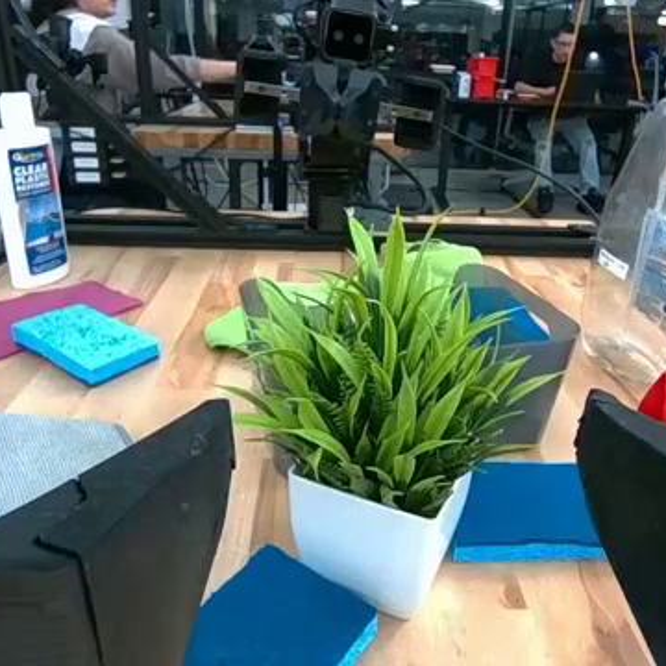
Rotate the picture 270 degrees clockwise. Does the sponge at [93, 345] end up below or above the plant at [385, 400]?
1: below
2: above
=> 1
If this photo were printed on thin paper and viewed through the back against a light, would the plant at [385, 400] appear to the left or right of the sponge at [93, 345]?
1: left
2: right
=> 1
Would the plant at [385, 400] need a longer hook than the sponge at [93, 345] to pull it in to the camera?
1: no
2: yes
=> 1
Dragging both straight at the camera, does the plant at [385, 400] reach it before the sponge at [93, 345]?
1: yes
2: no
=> 1
